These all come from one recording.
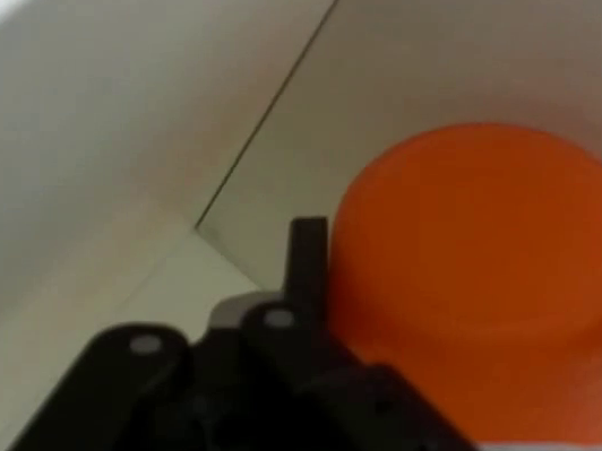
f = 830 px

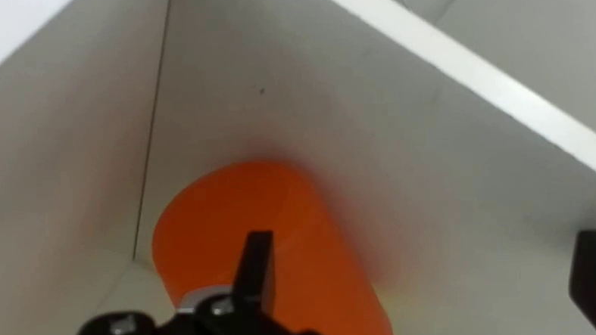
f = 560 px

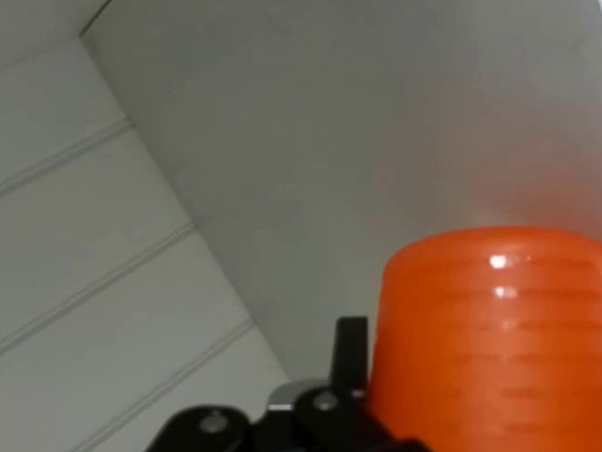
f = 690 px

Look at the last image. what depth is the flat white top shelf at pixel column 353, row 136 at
0.230 m
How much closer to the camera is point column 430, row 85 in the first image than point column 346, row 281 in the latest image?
0.086 m
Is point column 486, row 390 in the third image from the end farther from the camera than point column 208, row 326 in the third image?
no
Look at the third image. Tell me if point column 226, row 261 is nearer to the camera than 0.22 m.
no
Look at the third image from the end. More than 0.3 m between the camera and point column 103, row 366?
no
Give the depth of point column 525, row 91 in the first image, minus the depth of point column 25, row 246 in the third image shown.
-0.169 m
